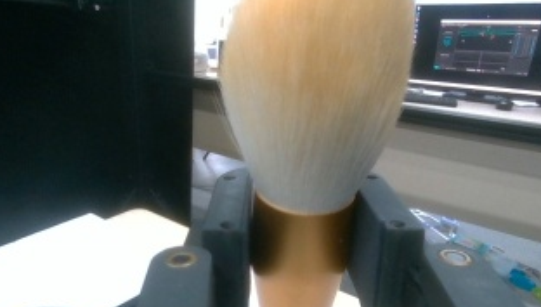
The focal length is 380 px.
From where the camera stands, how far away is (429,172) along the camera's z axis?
1467 millimetres

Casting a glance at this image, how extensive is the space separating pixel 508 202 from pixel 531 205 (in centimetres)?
6.6

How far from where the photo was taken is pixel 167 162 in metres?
1.489

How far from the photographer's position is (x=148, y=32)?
1371 mm

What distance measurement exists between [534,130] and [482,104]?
0.712 meters

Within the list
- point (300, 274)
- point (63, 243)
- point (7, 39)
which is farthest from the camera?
point (7, 39)

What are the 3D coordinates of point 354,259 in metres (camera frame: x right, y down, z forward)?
(0.020, 0.025, 0.088)

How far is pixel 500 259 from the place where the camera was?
1714 millimetres

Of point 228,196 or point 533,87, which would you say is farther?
point 533,87

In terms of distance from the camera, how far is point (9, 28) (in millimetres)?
1154

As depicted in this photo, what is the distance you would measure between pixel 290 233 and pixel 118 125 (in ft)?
5.163

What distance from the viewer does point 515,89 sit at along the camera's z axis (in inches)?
61.74

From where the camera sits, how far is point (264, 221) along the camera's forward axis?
0.087 m

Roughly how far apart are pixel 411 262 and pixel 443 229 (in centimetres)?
214.1

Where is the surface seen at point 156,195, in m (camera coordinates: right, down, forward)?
(-0.475, 0.175, 1.561)

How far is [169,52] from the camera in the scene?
1.365 m

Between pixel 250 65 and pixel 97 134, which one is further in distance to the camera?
pixel 97 134

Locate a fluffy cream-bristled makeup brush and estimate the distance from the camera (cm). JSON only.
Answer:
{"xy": [312, 111], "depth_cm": 6.8}
